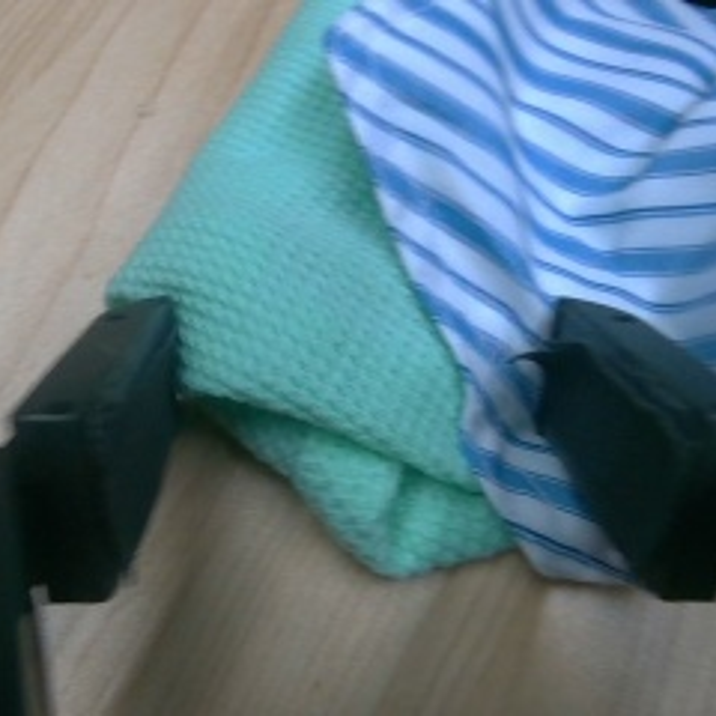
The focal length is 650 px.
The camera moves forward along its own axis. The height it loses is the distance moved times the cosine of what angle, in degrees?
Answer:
26 degrees
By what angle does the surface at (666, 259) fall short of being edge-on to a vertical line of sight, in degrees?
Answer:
55 degrees
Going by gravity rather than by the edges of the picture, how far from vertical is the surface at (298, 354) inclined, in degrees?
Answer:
83 degrees
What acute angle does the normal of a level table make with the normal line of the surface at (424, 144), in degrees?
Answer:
12 degrees
